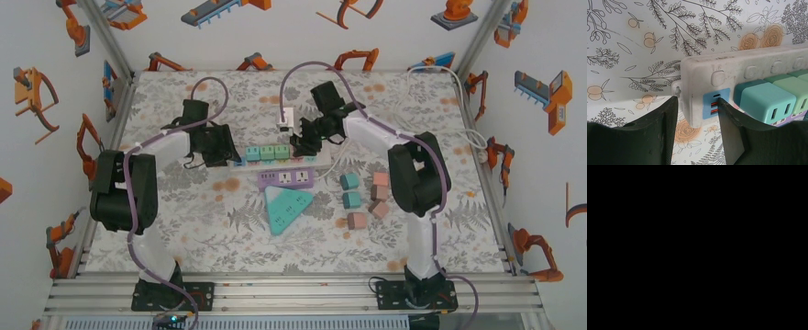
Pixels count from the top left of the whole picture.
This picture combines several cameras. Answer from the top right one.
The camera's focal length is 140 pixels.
**Question:** Estimate the camera's range to the power strip seen at 701,70. Roughly is fine. Don't use digits.
**Answer:** thirteen centimetres

